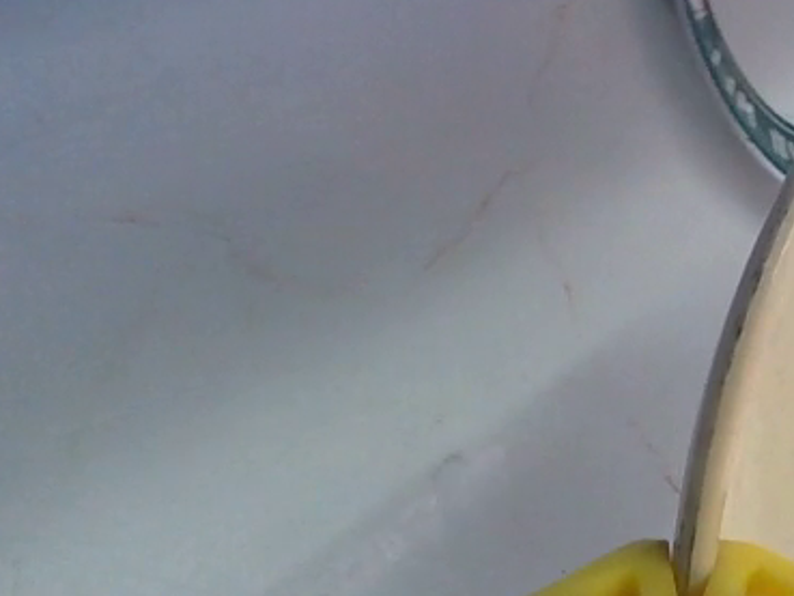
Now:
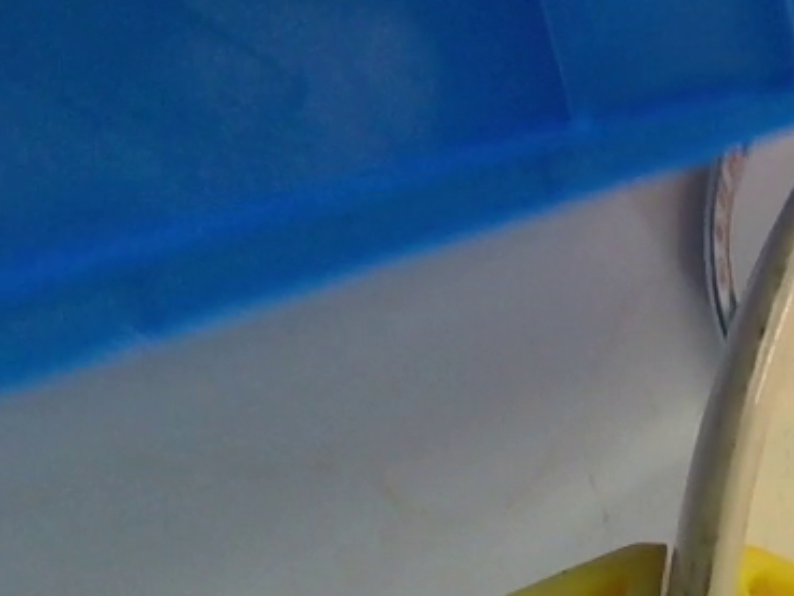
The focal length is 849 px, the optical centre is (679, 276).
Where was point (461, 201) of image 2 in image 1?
out of view
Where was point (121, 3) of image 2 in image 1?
out of view
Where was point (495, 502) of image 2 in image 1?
[407, 275]
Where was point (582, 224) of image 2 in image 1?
out of view
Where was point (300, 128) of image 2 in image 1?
out of view
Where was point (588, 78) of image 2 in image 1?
out of view
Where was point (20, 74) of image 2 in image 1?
out of view
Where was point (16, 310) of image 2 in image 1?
out of view
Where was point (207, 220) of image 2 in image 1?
out of view
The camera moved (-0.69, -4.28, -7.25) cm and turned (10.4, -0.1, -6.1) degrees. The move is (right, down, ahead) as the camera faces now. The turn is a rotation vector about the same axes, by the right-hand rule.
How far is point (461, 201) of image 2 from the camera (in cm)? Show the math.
Match in image 1: out of view, so can't triangulate
Estimated depth ≈ 15.4 cm
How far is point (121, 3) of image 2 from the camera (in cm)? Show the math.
Match in image 1: out of view, so can't triangulate
Estimated depth ≈ 19.5 cm
